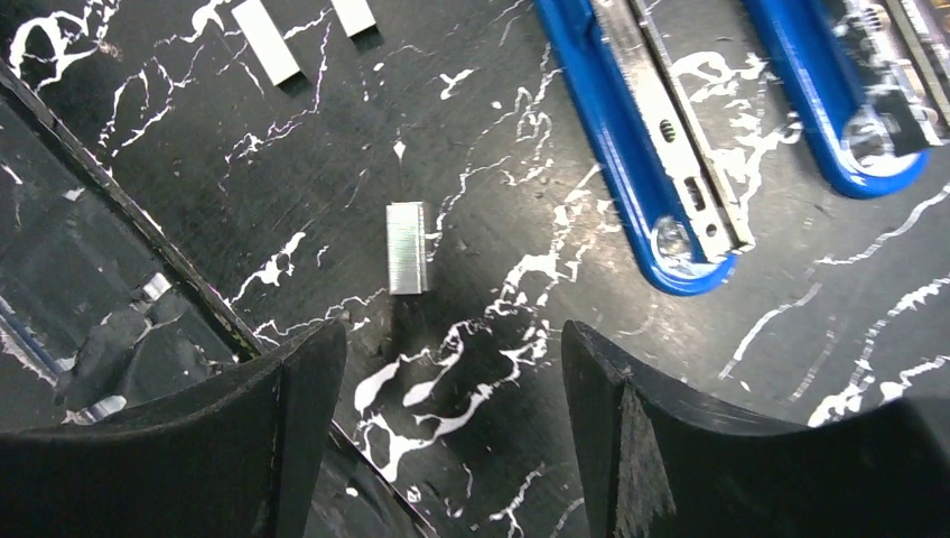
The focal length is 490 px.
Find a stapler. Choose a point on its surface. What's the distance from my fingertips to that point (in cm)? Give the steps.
Where the fingertips would meet: at (450, 331), depth ≈ 14.9 cm
Stapler: at (683, 219), depth ≈ 16.7 cm
Ahead = object depth − fingertip depth = 16.7 − 14.9 = 1.8 cm
Right of the fingertips ≈ 8.0 cm
Down from the fingertips ≈ -3.7 cm
Total distance = √(ahead² + right² + down²) = √(1.8² + 8.0² + (-3.7)²) = 9.0 cm
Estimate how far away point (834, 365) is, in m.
0.192
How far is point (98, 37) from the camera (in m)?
0.200
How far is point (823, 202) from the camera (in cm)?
19.1
